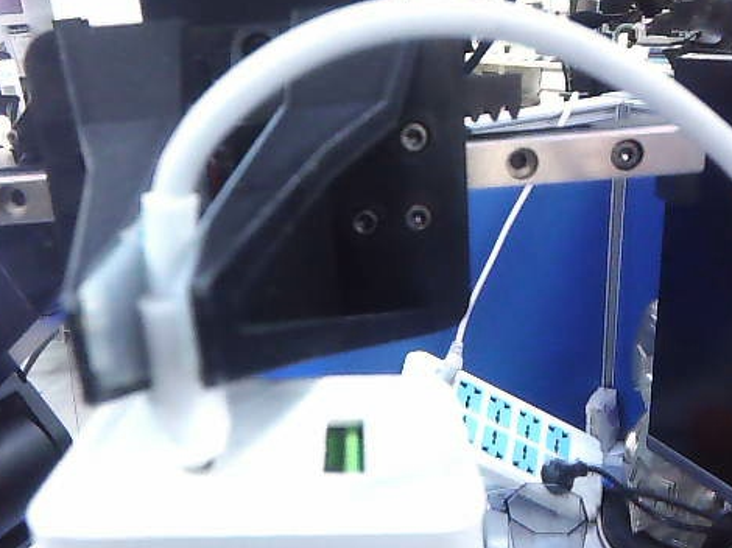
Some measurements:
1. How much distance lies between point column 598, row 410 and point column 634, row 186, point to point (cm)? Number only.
30.6
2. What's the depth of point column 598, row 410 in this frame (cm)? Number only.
94.7
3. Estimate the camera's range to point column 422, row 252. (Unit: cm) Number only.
13.4
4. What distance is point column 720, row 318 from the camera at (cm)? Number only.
56.2
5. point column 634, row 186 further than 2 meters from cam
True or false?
False
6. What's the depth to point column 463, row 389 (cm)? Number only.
81.3
